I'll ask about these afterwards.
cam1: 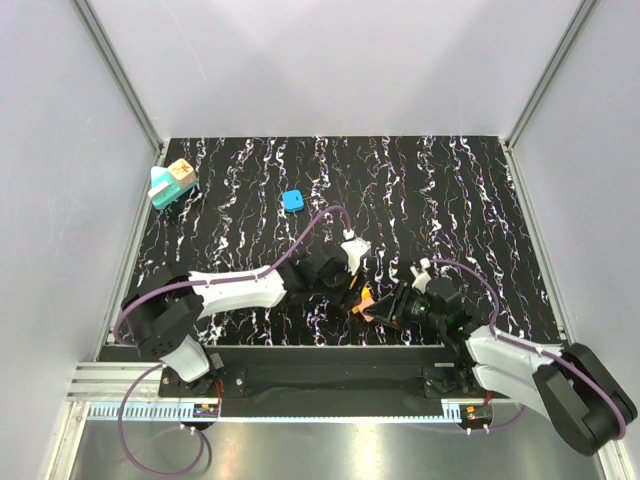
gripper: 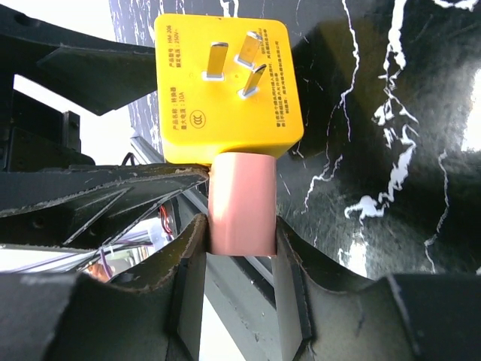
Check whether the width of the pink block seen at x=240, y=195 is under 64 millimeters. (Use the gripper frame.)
Yes
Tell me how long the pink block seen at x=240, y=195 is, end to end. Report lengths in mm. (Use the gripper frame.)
Approximately 41 millimeters
